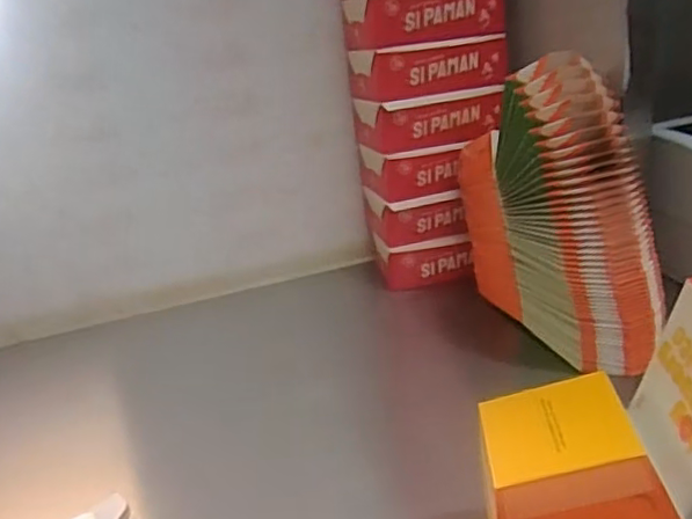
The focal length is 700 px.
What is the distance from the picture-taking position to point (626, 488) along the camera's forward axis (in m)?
0.399

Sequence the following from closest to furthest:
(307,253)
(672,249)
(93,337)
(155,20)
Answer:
(672,249) → (155,20) → (307,253) → (93,337)

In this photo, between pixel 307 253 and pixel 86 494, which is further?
pixel 86 494

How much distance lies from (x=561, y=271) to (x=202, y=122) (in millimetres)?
507

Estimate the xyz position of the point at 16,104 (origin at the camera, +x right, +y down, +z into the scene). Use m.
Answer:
(-0.414, -0.195, 0.887)

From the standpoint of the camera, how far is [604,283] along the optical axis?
69.3cm

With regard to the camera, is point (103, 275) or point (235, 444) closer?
point (103, 275)

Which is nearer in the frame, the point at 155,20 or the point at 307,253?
the point at 155,20

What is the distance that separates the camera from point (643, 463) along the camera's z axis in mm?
399

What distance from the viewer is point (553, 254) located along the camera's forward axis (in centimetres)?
71.7

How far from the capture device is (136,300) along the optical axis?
0.975 m

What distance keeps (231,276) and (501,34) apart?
1.603ft

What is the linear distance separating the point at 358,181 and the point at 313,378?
0.379m

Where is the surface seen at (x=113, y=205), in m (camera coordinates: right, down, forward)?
(-0.311, -0.072, 0.940)

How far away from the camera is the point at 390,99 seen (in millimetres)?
848

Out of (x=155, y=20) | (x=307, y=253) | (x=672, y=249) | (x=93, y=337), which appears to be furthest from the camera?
(x=93, y=337)

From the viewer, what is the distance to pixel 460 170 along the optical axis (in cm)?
89.0

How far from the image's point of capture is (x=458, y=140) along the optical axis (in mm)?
904

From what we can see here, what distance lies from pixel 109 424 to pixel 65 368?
12.9 cm

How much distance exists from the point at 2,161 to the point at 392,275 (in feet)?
1.708

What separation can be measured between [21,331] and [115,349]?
0.235 m

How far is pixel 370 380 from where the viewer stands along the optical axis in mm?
1172

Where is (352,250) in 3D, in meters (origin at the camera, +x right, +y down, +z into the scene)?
(0.010, -0.013, 1.026)
